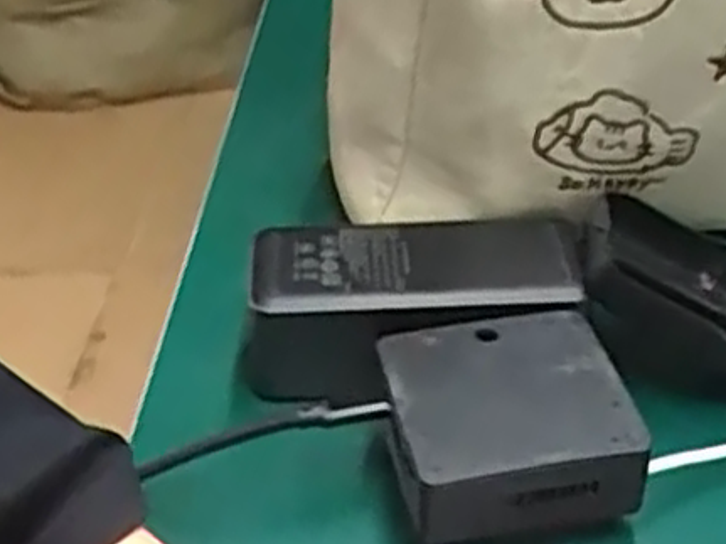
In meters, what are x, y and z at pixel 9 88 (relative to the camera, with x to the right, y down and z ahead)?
(-0.678, -0.352, 2.137)

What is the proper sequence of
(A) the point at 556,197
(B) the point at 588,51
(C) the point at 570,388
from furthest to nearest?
(A) the point at 556,197
(B) the point at 588,51
(C) the point at 570,388

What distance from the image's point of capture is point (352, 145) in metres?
0.521

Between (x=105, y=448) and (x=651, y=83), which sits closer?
(x=105, y=448)

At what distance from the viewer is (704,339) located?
418 millimetres

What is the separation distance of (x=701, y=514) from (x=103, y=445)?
0.210m

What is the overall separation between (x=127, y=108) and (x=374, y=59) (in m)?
1.660

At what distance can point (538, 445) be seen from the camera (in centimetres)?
36.2

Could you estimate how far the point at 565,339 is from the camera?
0.402m

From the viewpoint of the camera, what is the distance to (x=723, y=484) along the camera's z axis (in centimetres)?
40.1

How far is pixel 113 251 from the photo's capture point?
1.801 meters

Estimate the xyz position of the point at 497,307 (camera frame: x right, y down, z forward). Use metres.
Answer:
(0.049, 0.013, 0.416)

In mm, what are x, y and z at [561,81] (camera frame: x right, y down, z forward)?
(77, -74, 439)

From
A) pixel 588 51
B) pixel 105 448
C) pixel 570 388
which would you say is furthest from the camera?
pixel 588 51

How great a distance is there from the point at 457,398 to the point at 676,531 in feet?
0.297

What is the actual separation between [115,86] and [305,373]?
180.4cm

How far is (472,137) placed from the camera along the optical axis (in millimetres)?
452

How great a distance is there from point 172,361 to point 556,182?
0.578 ft

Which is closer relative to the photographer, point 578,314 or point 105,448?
point 105,448

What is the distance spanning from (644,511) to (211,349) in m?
0.178

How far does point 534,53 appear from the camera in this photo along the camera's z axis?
439 mm

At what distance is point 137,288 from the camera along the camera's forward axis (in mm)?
1741
